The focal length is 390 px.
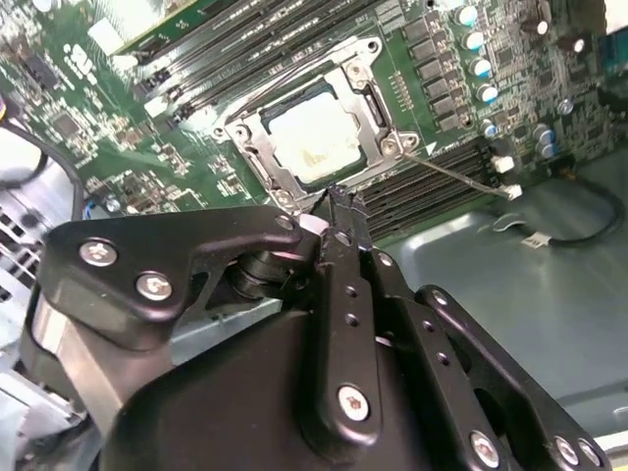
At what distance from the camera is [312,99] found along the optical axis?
0.662ft

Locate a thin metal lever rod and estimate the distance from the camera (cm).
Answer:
(462,179), 23.3 cm

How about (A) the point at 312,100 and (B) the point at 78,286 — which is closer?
(B) the point at 78,286

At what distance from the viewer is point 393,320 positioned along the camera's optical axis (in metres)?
0.096

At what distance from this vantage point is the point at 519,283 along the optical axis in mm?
198

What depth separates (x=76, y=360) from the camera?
67 millimetres

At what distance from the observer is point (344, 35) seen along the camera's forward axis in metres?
0.191

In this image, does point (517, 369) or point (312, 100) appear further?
point (312, 100)

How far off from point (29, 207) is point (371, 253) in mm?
251

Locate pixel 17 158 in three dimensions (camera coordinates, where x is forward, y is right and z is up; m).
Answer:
(0.241, -0.185, 0.047)

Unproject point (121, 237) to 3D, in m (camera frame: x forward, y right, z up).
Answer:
(0.076, -0.037, -0.001)

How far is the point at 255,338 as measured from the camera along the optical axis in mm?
75

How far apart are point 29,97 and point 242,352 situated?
0.717 ft

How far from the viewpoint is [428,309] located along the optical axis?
9.9 cm

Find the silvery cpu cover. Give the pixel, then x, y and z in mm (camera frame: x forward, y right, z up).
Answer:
(257,147), at (217, -30, 48)

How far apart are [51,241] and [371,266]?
8.4cm

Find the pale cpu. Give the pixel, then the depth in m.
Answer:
[312, 135], 0.212 m

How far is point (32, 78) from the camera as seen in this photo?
20.2 centimetres

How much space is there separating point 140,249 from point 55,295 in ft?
0.053

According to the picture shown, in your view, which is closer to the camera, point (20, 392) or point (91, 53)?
point (91, 53)
